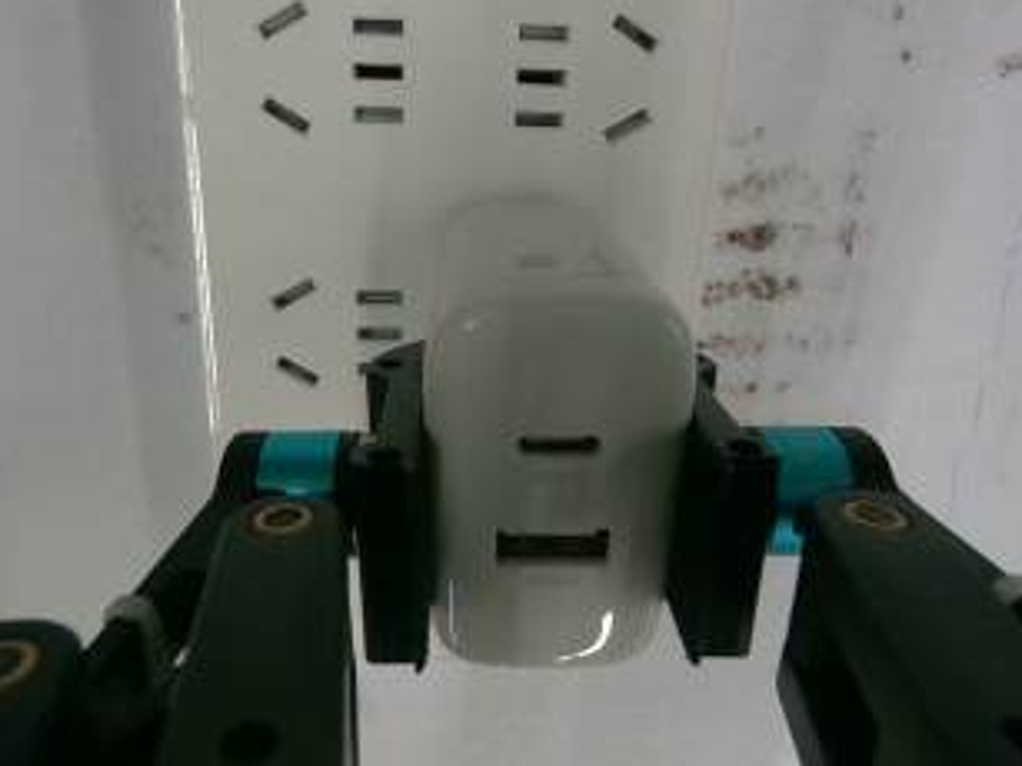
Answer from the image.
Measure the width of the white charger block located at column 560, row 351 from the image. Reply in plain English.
The real-world width of the white charger block located at column 560, row 351 is close to 2.9 centimeters.
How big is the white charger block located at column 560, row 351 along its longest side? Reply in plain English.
The longest side of the white charger block located at column 560, row 351 is approximately 6.8 centimeters.
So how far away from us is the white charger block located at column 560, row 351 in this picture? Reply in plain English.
The range from the camera to the white charger block located at column 560, row 351 is 7.9 centimeters.
